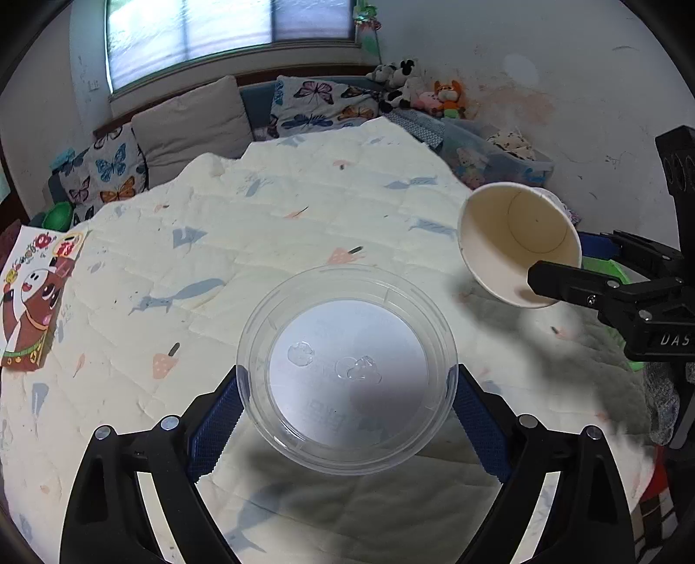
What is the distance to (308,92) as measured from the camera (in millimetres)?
1095

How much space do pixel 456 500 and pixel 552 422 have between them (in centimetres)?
9.7

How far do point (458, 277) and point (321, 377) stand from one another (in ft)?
0.558

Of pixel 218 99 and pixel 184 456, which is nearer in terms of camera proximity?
pixel 184 456

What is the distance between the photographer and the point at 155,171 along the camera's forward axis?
1009 mm

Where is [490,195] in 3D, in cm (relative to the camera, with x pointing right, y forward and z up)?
(7.8, 12.3, 5.4)

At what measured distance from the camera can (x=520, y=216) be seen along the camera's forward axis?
0.123 metres

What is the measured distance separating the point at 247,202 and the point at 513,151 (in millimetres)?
950

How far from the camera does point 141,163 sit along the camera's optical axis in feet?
3.155

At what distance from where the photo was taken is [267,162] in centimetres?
36.8

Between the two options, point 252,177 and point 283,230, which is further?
point 252,177

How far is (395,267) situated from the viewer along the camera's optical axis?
23.4cm

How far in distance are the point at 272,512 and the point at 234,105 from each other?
1499mm

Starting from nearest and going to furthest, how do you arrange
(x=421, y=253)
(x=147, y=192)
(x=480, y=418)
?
(x=480, y=418), (x=421, y=253), (x=147, y=192)

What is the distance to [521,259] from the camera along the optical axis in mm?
144

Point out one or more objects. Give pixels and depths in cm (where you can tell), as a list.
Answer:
- cream quilt (260,216): 28.1 cm
- grey cushion (190,121): 94.4 cm
- cartoon-printed box (34,299)
- clear storage bin (491,156)
- clear plastic cup (347,369)

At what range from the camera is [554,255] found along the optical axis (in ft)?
0.389

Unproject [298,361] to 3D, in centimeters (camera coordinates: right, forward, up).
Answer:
(-2.2, 11.7, -3.0)
